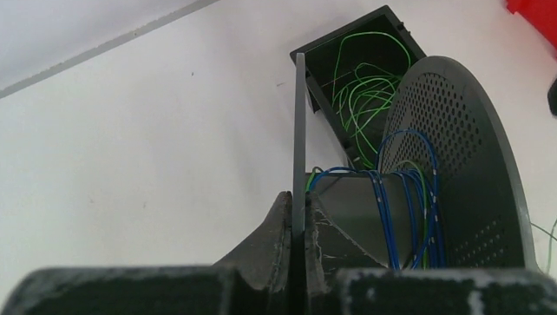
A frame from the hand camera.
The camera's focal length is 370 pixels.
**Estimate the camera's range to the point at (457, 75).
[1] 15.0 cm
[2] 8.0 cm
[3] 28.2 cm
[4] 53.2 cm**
[1]

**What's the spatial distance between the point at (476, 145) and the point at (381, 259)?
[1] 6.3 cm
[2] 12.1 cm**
[1]

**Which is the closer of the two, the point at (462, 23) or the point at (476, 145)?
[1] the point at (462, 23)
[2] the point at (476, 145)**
[2]

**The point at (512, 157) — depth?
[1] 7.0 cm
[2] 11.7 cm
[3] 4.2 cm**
[2]

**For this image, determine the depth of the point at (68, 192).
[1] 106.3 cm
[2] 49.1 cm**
[2]

